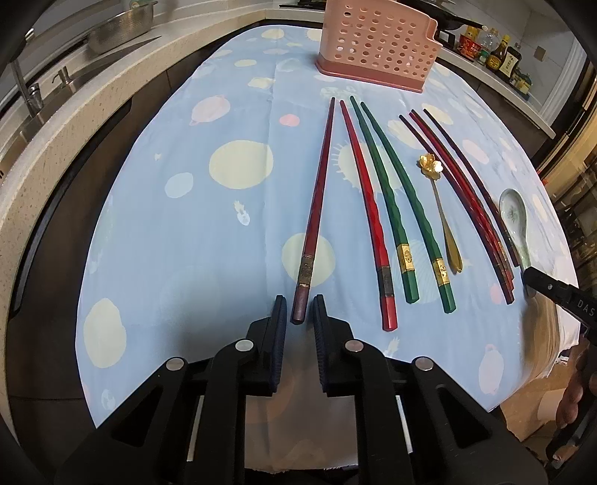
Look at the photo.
Q: Which is the more faraway one, the spot at pixel column 210, row 311 or the spot at pixel column 336, row 166?
A. the spot at pixel column 210, row 311 B. the spot at pixel column 336, row 166
A: B
Q: Find the distance between the spot at pixel column 268, row 278 and the camera.
A. 22.2 inches B. 46.0 inches C. 5.2 inches D. 10.7 inches
A: C
Q: Estimate how far from the lens the spot at pixel column 383, row 102 is.
A. 4.9 inches B. 9.5 inches
A: B
Q: Camera-to-spot at pixel column 347, row 66 range?
A. 21.1 inches B. 10.0 inches C. 4.8 inches
A: B
Q: The spot at pixel column 353, row 347 vs the spot at pixel column 489, row 243, which is nearer the lens?
A. the spot at pixel column 353, row 347 B. the spot at pixel column 489, row 243
A: A
